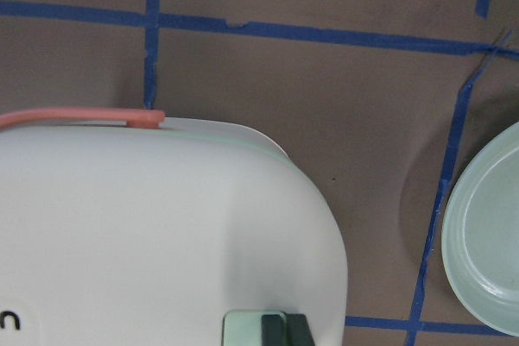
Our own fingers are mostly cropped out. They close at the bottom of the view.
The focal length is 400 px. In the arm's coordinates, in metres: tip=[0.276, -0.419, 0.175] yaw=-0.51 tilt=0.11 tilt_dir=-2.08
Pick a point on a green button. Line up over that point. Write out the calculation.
Green button: pixel (243, 336)
Spot straight below the gripper: (267, 221)
Offset right in the picture ≈ -0.016 m
Offset up in the picture ≈ 0.004 m
Picture right, in the arm's axes = (cos(yaw), sin(yaw)) = (cos(-0.51), sin(-0.51)) = (0.873, -0.488)
Picture up, in the arm's axes = (-sin(yaw), cos(yaw)) = (0.488, 0.873)
Move = offset right × picture right + offset up × picture up = -0.016 × (0.873, -0.488) + 0.004 × (0.488, 0.873) = (-0.012, 0.011) m
Goal = tip + move = (0.276, -0.419) + (-0.012, 0.011) = (0.264, -0.408) m
Distance to move = √((-0.012)² + 0.011²) = 0.016 m
Lined up before the move (within 0.02 m)? 0.016 < 0.02, so yes
